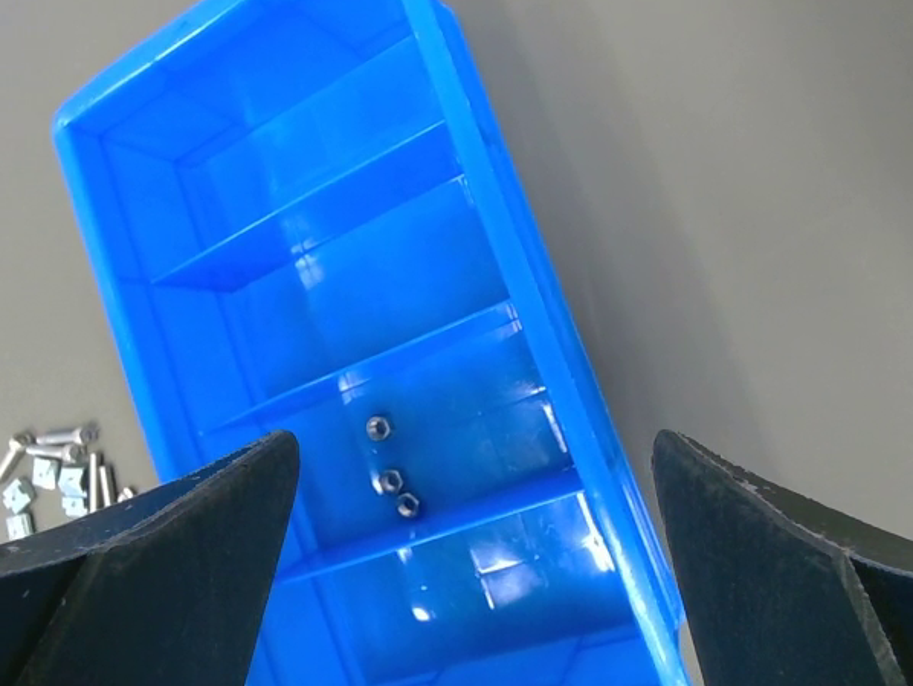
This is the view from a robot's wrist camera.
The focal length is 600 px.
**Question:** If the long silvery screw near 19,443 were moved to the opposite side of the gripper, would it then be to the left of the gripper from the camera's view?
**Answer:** no

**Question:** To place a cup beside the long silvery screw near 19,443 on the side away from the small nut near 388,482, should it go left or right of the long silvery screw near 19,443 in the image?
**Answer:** left

